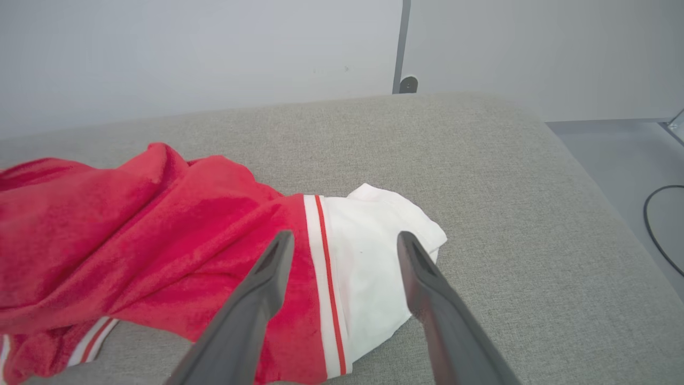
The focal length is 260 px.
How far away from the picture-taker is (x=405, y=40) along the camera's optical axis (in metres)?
0.547

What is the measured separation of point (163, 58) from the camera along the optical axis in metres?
0.472

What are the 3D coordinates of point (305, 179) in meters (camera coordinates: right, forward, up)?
(-0.038, 0.277, 0.013)

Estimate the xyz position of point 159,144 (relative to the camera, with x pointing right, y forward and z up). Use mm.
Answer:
(-154, 221, 40)

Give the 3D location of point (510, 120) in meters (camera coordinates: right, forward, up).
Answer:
(0.226, 0.352, 0.097)

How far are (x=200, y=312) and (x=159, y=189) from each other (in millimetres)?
94

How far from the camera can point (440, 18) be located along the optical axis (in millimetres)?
522

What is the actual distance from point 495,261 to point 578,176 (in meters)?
0.168

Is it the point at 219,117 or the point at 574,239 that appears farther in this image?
the point at 219,117

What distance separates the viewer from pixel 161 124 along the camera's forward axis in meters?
0.359

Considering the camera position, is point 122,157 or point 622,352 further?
point 122,157

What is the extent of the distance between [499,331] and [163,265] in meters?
0.245

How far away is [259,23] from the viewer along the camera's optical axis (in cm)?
45.0

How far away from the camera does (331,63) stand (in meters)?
0.516

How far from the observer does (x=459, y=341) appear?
0.062 m

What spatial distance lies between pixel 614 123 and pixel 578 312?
1.011 metres

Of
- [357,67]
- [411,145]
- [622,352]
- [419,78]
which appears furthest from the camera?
[419,78]

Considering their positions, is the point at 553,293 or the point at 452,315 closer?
the point at 452,315

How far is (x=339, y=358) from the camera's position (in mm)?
171

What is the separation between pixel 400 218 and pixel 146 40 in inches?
20.94

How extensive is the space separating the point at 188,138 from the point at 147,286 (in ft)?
0.694

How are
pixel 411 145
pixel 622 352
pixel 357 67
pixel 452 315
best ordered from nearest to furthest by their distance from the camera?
pixel 452 315 < pixel 622 352 < pixel 411 145 < pixel 357 67

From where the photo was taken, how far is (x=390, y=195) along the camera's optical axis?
0.806 feet
